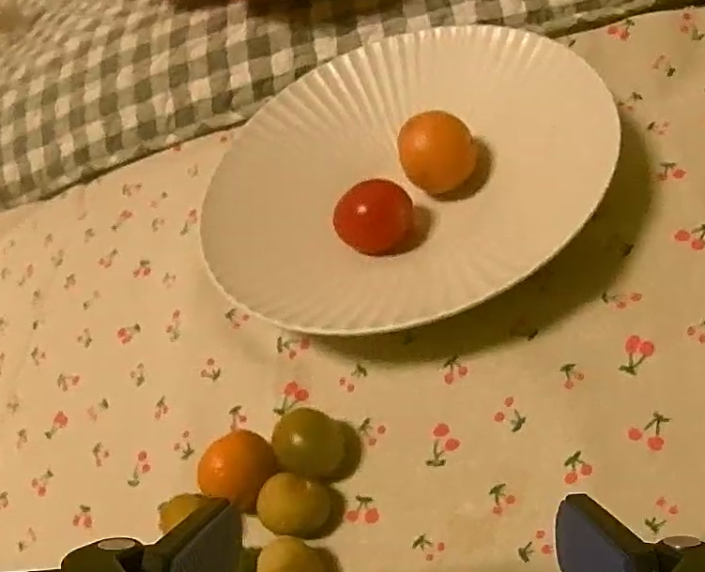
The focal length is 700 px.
Prompt: Which one is closer to the lens, pixel 357,463 or the plate at 494,68, in this image?
Response: Looks like pixel 357,463.

Prompt: Which one is closer to the lens, pixel 475,60 or pixel 406,514, in this image?
Response: Looks like pixel 406,514.

Prompt: Which one is closer to the lens, pixel 56,545 or pixel 157,220, in this image?
Response: Looks like pixel 56,545.

Prompt: How far is the plate at 494,68 from pixel 428,188?
Response: It's about 85 millimetres.

